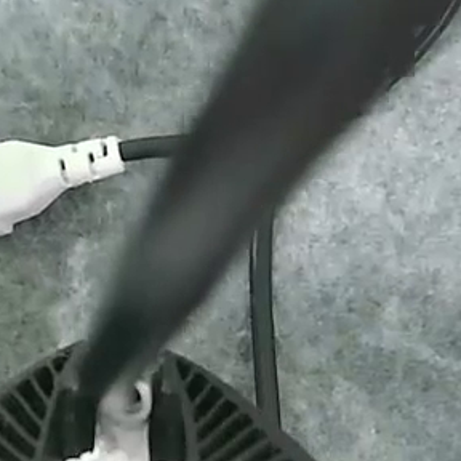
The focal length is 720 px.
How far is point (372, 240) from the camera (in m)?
0.170
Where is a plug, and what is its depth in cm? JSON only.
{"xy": [15, 176], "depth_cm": 17.3}
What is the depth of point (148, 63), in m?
0.182
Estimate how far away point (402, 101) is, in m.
0.172
